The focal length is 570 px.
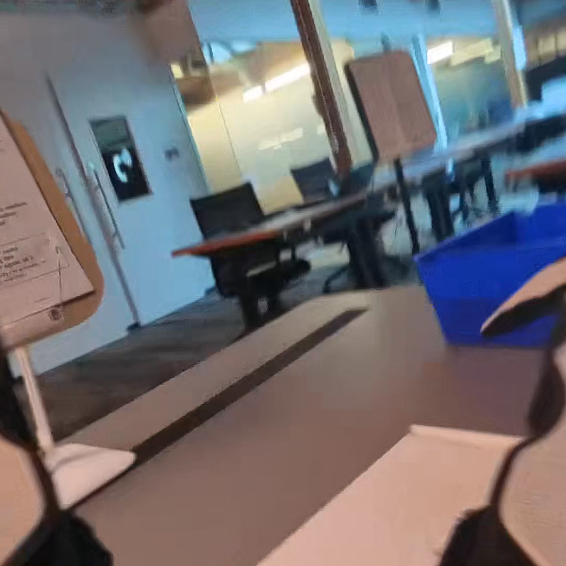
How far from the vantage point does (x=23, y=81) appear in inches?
194.83

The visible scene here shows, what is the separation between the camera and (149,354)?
14.099ft

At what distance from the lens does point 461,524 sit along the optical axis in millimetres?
246

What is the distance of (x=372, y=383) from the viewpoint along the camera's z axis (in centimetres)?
57.5

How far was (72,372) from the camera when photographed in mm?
4504
